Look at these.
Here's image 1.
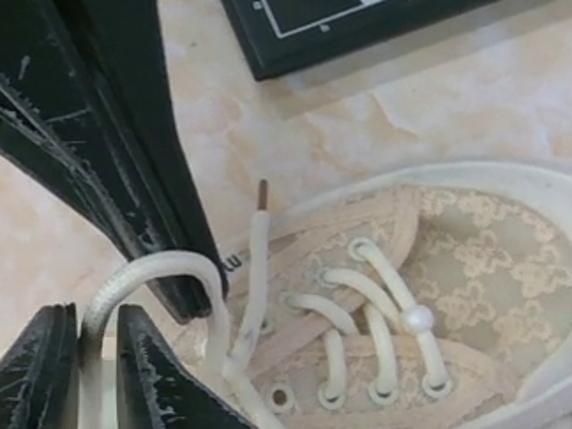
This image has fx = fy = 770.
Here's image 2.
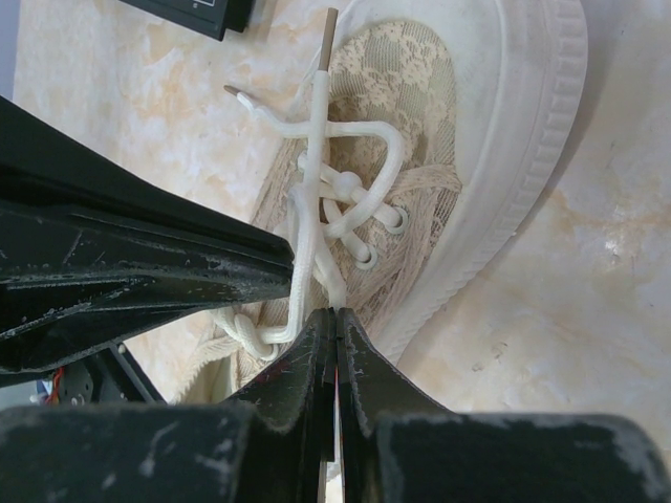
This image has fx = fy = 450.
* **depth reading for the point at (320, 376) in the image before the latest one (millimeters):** 237
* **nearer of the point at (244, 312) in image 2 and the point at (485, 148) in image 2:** point at (485, 148) in image 2
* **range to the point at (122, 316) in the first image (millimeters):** 132
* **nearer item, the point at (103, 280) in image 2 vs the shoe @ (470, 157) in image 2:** point at (103, 280) in image 2
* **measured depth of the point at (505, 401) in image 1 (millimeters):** 247
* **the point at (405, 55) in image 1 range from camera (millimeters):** 337
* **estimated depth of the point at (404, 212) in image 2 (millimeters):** 143
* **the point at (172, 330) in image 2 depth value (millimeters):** 339
